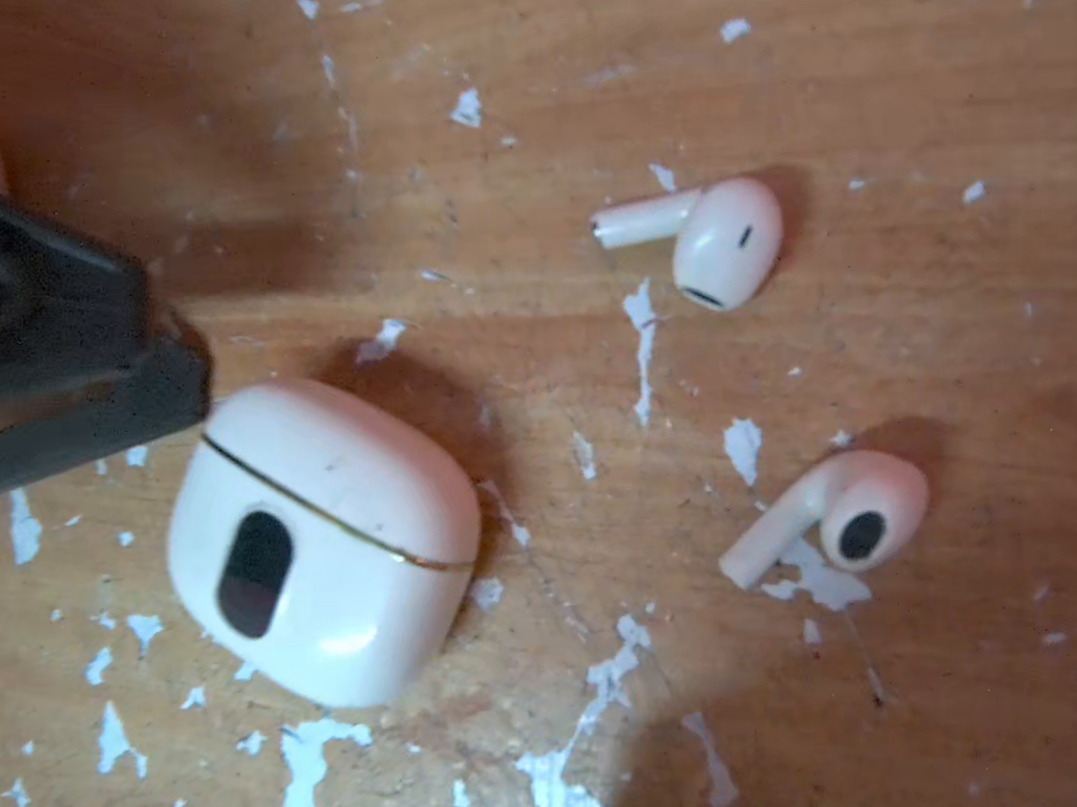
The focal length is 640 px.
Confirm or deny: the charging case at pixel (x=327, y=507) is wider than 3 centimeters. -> yes
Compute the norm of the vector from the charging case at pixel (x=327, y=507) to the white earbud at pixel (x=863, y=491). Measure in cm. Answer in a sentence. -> distance from the charging case at pixel (x=327, y=507) to the white earbud at pixel (x=863, y=491) is roughly 7.8 centimeters
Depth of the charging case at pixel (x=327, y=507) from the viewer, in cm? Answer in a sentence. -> The distance between the lens and the charging case at pixel (x=327, y=507) is 9.9 centimeters.
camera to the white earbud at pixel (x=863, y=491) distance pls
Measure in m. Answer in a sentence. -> From where the picture was taken, the white earbud at pixel (x=863, y=491) is about 0.085 meters away.
